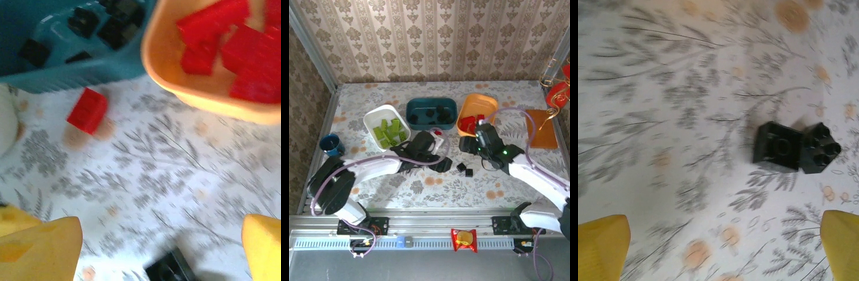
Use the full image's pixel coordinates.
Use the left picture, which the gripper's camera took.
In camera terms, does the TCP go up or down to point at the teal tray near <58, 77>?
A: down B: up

B

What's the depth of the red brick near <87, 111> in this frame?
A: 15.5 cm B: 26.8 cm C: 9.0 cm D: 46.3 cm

B

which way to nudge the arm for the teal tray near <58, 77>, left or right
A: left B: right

A

